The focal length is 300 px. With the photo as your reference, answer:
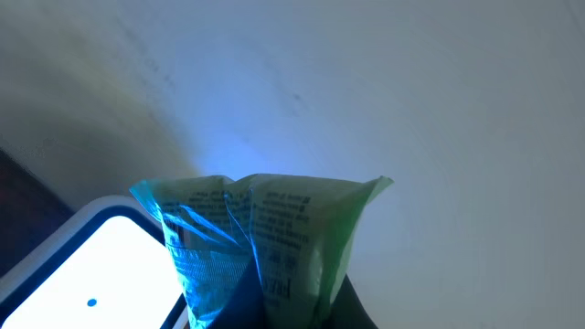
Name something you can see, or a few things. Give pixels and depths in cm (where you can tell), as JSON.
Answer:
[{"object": "green sachet", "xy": [256, 238]}, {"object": "scanner", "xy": [90, 264], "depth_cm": 15.4}]

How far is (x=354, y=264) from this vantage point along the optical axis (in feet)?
0.745

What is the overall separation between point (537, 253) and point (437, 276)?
0.067 m

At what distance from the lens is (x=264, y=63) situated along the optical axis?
0.581ft

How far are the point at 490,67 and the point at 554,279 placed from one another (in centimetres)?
16.3

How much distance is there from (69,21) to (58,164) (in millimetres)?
107

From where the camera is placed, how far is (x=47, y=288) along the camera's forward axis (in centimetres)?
13.9

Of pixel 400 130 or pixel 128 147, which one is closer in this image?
pixel 400 130

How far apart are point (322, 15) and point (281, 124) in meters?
0.067

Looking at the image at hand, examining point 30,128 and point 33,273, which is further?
point 30,128

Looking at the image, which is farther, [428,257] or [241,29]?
[428,257]

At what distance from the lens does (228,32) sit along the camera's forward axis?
0.567 ft

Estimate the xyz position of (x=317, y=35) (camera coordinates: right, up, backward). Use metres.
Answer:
(0.016, 0.073, -0.167)

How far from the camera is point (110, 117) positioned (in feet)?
0.669

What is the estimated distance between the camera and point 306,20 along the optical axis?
6.50 inches

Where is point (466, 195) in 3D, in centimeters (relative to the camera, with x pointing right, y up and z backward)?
(11.6, -2.1, -19.3)

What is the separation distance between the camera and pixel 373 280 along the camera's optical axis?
0.757ft

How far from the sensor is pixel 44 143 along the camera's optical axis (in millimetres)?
219
